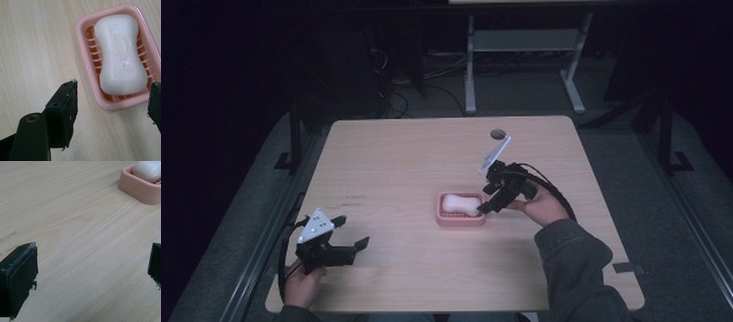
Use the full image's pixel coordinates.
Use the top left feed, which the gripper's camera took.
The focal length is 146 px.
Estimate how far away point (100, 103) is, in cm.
15.6
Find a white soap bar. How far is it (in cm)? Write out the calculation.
Pixel: (119, 56)
Edge pixels: (115, 15), (125, 94)
Size in the image = sqrt((125 - 115)^2 + (94 - 15)^2) = 80 px
Physical size: about 8.8 cm
Depth = focal length * physical size / size in the image = 146 * 8.8 / 80 = 16.1 cm
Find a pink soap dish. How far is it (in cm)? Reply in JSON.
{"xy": [159, 71], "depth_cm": 16.2}
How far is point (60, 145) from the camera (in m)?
0.07
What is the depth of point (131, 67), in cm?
14.7
